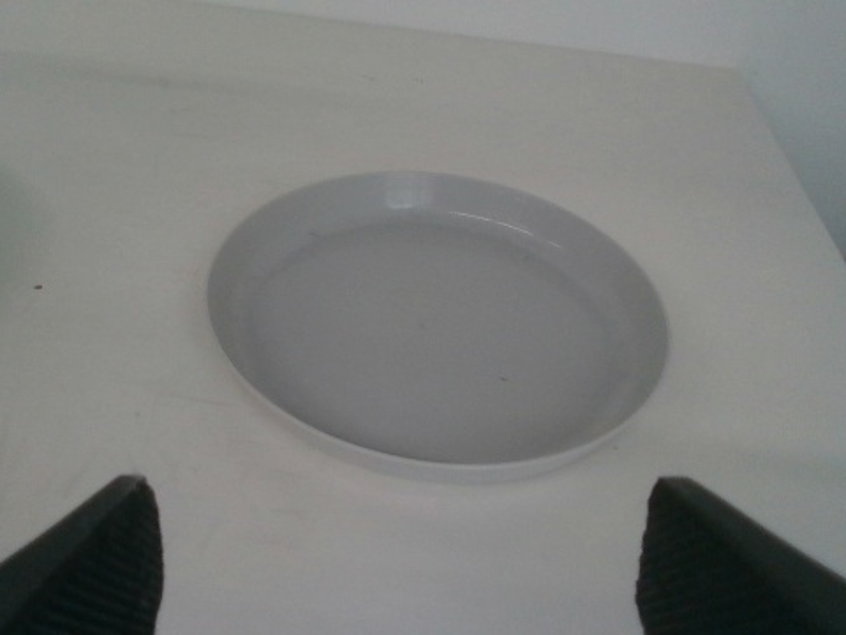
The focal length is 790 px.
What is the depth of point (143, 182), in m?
0.402
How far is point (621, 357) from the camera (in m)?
0.316
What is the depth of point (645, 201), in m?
0.420
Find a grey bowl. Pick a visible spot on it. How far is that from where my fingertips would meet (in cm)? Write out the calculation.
Where the fingertips would meet: at (402, 536), depth: about 11.9 cm
Grey bowl: at (437, 316), depth: about 33.2 cm
Ahead = object depth - fingertip depth = 33.2 - 11.9 = 21.3 cm
Right of the fingertips: about 2.8 cm
Down from the fingertips: about -3.4 cm
Straight-line distance = sqrt(ahead^2 + right^2 + down^2) = sqrt(21.3^2 + 2.8^2 + (-3.4)^2) = 21.8 cm
